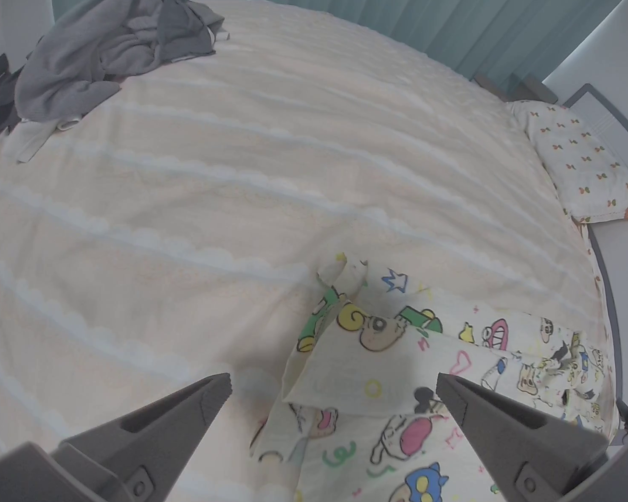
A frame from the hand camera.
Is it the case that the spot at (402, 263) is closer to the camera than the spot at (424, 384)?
no

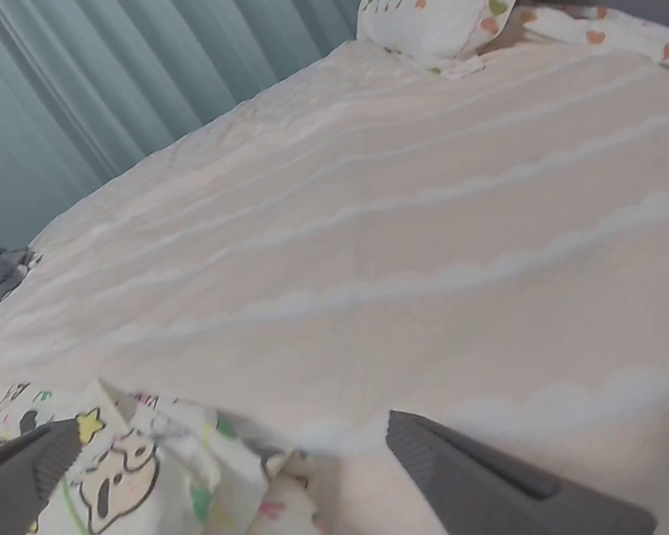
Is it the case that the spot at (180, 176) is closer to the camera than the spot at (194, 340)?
no

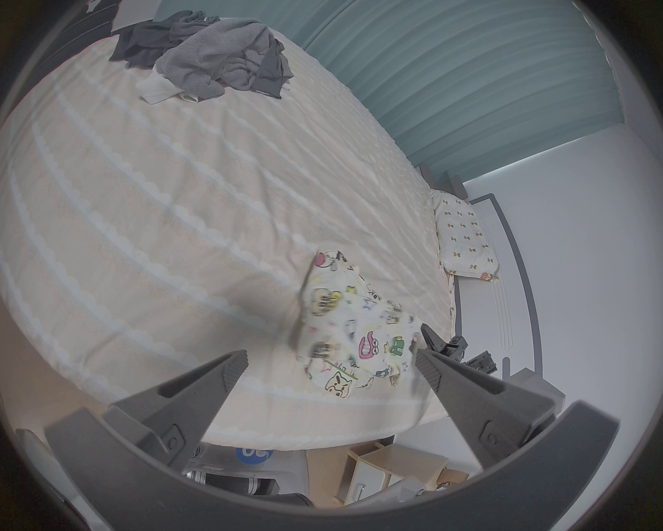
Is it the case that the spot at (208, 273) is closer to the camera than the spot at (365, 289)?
yes

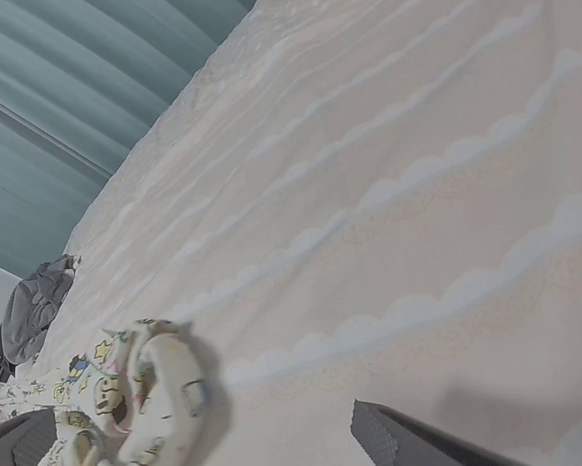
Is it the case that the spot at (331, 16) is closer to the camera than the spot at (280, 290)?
no

